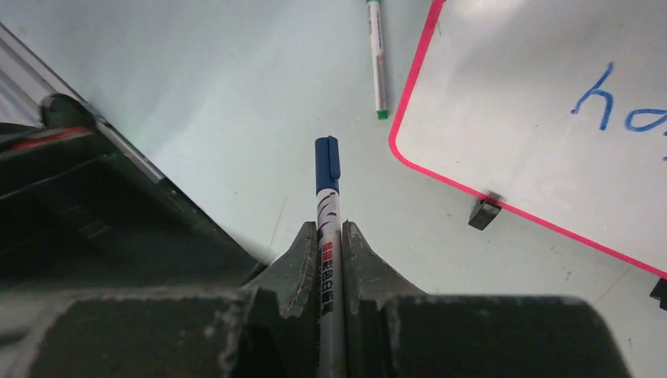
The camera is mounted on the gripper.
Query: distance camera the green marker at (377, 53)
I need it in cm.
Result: 30.0 cm
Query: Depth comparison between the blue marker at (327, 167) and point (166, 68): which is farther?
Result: point (166, 68)
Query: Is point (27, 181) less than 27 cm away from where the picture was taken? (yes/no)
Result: yes
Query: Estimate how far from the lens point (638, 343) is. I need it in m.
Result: 0.283 m
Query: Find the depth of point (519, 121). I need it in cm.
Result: 21.7 cm
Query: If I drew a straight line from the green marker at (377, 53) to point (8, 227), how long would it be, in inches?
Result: 10.6 in
